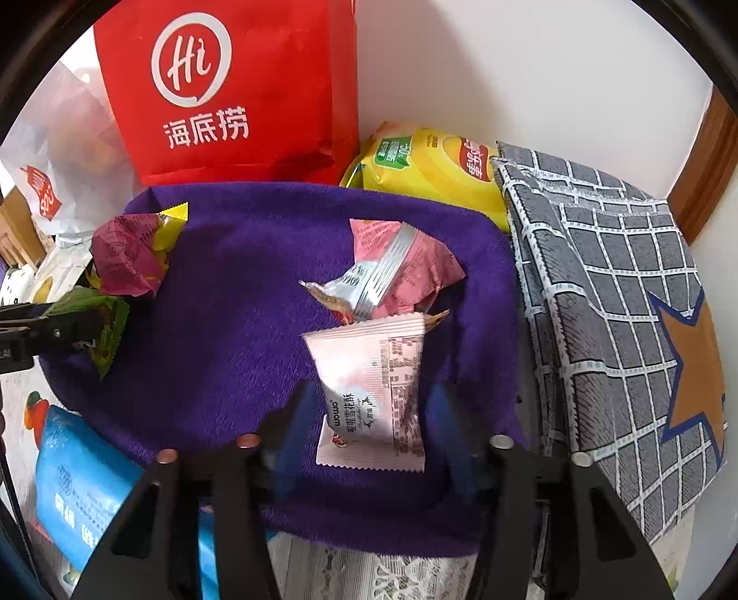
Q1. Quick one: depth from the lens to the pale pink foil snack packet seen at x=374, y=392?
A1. about 11.8 cm

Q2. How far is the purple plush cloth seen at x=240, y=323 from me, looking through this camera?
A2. about 16.7 cm

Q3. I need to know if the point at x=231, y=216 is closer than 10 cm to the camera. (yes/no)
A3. no

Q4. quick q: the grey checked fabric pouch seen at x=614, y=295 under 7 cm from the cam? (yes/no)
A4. no

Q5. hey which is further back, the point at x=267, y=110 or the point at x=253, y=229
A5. the point at x=253, y=229

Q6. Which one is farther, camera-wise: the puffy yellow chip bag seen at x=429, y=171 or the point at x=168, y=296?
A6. the puffy yellow chip bag seen at x=429, y=171

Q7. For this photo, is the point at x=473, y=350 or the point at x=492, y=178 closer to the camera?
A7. the point at x=473, y=350

